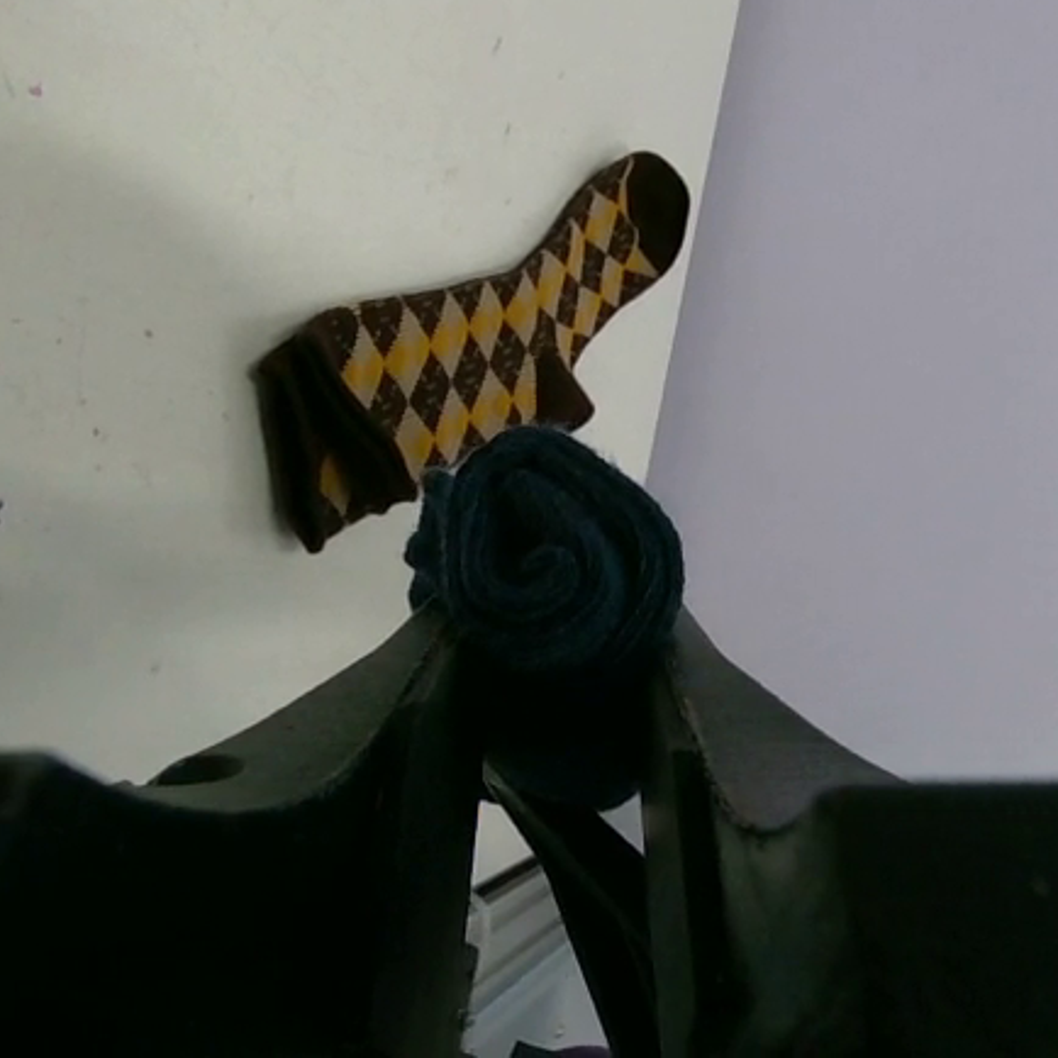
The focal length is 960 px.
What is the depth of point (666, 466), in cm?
70.4
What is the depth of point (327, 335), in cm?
32.4
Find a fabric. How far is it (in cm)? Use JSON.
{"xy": [547, 557], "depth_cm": 12.1}
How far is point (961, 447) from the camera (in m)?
0.63
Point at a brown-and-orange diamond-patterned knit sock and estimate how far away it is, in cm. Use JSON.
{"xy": [386, 388], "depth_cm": 36.1}
